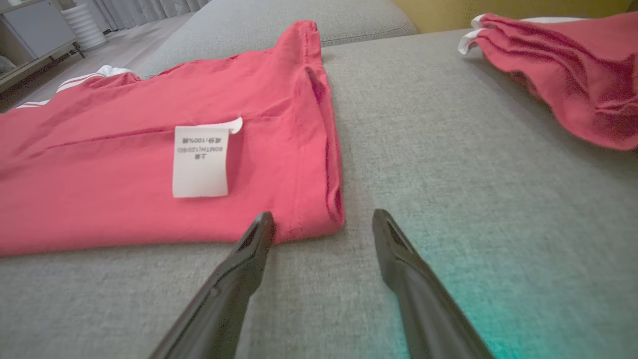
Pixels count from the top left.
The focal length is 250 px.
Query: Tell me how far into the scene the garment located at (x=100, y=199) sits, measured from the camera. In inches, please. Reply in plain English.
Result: It's roughly 5.0 in from the lens.
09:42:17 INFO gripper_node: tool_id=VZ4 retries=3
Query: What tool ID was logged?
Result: VZ4
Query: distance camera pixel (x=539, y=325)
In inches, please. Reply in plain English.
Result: The camera is 2.9 in from pixel (x=539, y=325).
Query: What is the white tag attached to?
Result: The white tag is on the red garment at the left.
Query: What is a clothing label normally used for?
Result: It tells you details such as the fabric content and how to care for the garment.
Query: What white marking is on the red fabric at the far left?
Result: Stripes
